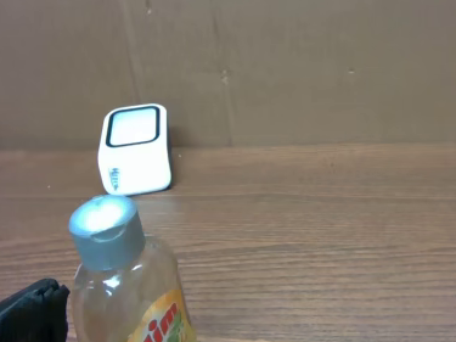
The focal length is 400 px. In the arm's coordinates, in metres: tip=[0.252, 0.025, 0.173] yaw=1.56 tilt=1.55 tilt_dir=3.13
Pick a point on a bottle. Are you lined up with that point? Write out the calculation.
Bottle: at (130, 318)
Spot straight below the gripper: below the picture
Error right in the picture ~ -0.077 m
Error up in the picture ~ 0.067 m
Picture right, in the arm's axes = (cos(yaw), sin(yaw)) = (cos(1.56), sin(1.56)) = (0.011, 1.000)
Picture up, in the arm's axes = (-sin(yaw), cos(yaw)) = (-1.000, 0.011)
Move = error right * picture right + error up * picture up = -0.077 * (0.011, 1.000) + 0.067 * (-1.000, 0.011) = (-0.068, -0.076) m
Goal = tip + move = (0.252, 0.025) + (-0.068, -0.076) = (0.184, -0.051) m
Distance to move = sqrt((-0.068)**2 + (-0.076)**2) = 0.102 m
Lined up (within 0.02 m)? 0.102 >= 0.02, so no
